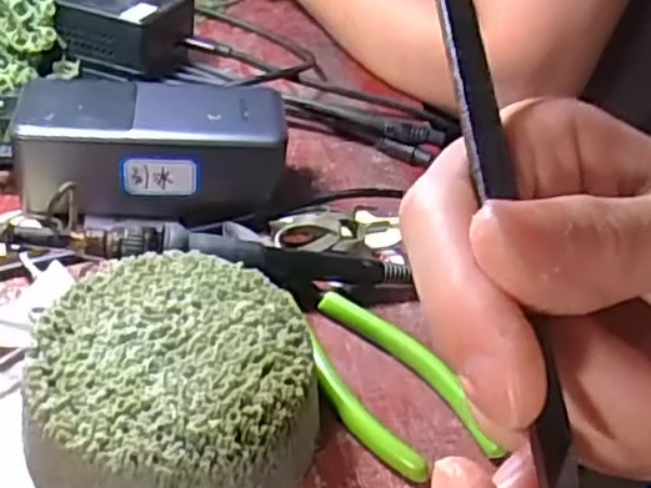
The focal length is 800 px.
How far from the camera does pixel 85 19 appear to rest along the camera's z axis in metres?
0.444

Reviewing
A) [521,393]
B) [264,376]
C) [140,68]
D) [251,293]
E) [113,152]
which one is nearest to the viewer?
[521,393]

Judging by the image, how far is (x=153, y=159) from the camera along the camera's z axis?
1.232 ft

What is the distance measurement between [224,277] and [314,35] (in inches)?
11.64

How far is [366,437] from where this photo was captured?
316mm

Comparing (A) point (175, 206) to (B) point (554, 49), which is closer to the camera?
(A) point (175, 206)

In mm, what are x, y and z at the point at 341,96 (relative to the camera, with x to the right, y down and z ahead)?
(10, -90, 492)

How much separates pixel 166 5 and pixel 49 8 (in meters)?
0.068

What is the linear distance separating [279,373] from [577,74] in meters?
0.299

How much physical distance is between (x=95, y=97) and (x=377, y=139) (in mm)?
164

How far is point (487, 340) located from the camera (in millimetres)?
124

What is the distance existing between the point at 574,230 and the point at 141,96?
0.977 feet

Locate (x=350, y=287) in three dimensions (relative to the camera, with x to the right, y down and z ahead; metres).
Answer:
(0.011, 0.020, 0.374)

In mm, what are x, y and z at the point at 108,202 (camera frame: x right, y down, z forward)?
(-108, -20, 394)

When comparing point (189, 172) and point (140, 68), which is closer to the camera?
point (189, 172)

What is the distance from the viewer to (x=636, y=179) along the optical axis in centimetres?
16.2

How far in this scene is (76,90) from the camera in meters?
0.390

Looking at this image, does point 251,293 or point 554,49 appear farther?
point 554,49

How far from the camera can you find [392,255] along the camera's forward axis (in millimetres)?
402

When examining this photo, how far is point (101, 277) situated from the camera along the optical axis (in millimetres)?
305

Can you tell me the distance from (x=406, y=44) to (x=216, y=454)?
330mm

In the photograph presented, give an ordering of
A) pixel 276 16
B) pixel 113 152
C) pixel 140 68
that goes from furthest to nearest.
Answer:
pixel 276 16, pixel 140 68, pixel 113 152

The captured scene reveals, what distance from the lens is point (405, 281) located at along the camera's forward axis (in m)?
0.377
